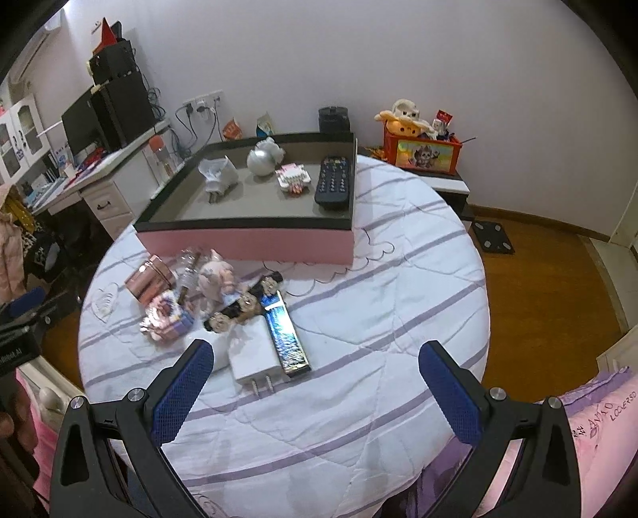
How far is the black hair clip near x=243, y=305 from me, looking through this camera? 7.7 inches
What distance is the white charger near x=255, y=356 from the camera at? 7.2 inches
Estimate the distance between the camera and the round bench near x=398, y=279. 9.3 inches
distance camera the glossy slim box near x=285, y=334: 7.9 inches
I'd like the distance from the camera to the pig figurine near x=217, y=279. 8.5 inches
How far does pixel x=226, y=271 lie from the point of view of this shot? 8.6 inches
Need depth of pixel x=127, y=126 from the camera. 29.9 inches
